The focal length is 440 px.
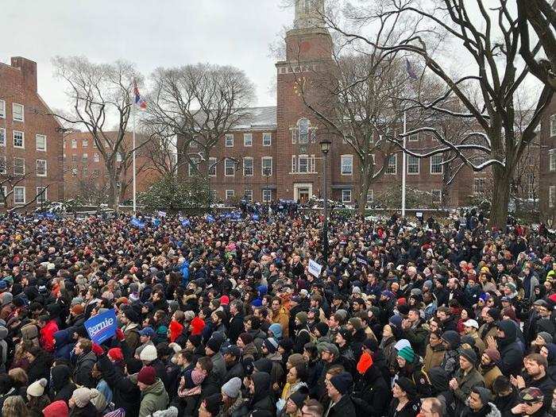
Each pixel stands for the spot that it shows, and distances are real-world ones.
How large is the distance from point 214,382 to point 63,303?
5.03m

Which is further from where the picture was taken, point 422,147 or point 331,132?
point 422,147

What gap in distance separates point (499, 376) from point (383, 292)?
4.34 m

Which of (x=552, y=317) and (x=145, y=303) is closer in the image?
(x=552, y=317)

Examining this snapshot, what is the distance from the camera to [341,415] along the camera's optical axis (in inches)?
179

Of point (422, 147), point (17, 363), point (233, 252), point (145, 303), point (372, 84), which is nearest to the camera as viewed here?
point (17, 363)

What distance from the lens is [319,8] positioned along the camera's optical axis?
76.1 ft

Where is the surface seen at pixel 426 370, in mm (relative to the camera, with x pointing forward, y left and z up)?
(5645, -1911, -2091)

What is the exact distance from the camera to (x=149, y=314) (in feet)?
24.9

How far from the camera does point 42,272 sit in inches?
440

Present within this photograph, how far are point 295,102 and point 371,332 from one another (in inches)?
1829

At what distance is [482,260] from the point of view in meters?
13.1

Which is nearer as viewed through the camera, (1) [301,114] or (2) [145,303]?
(2) [145,303]

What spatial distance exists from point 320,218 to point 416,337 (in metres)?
21.9

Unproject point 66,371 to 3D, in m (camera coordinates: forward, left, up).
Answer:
(5.27, 2.55, -1.96)

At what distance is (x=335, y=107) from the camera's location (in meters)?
32.7

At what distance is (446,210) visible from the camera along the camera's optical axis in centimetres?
3725

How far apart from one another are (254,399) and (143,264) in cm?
919

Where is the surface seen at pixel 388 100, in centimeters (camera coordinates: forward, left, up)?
(3092, -783, 764)

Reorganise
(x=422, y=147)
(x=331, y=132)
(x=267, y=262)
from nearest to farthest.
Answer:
1. (x=267, y=262)
2. (x=331, y=132)
3. (x=422, y=147)

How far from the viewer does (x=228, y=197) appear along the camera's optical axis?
184 feet

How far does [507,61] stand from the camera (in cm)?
1847

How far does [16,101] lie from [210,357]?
46926 mm
